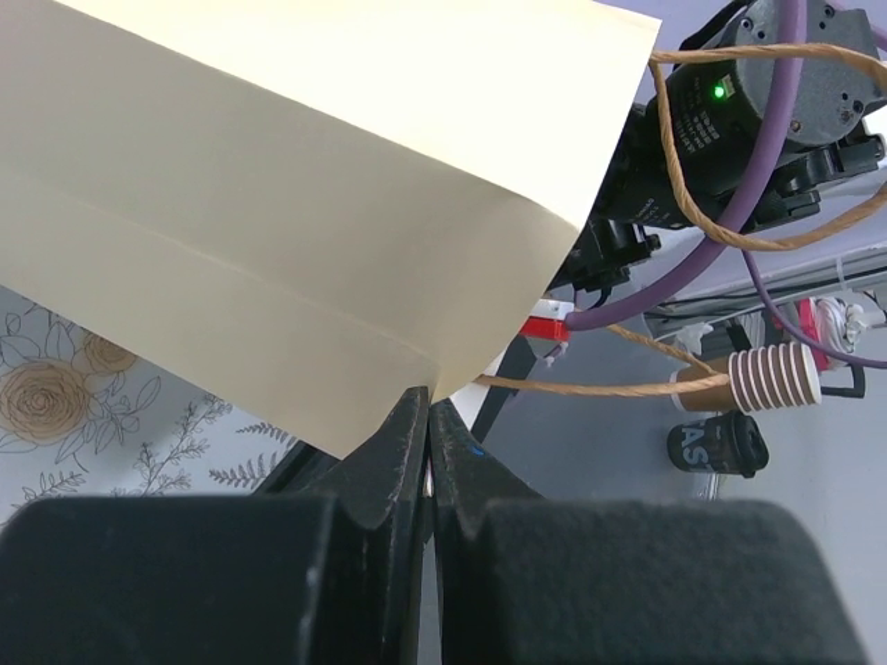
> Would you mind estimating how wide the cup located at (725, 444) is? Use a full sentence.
Edge to edge, the cup located at (725, 444) spans 7.3 cm.
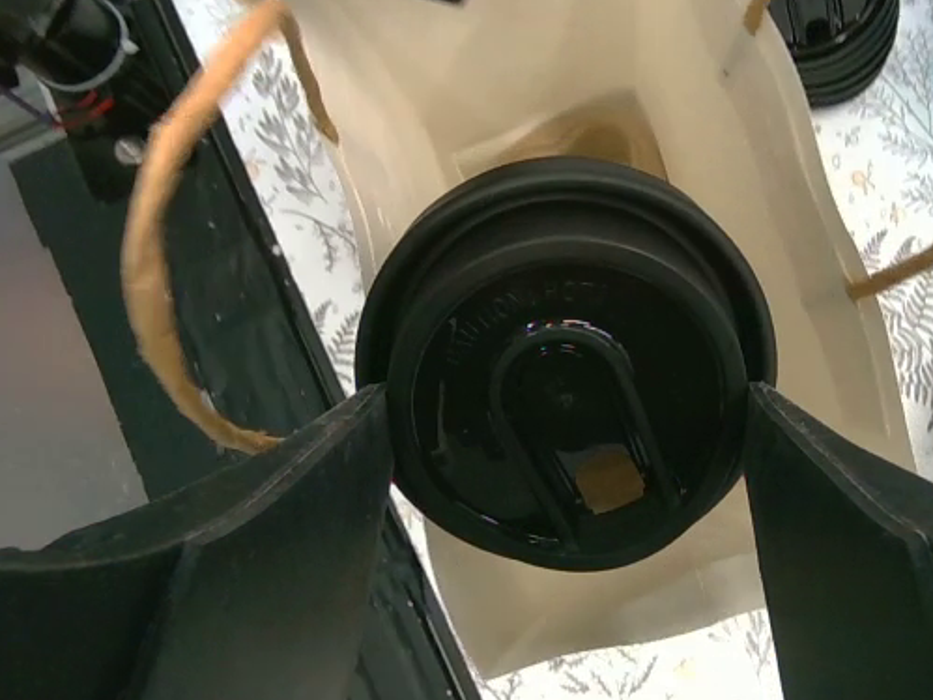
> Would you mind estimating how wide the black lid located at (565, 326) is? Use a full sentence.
Edge to edge, the black lid located at (565, 326) spans 7.6 cm.
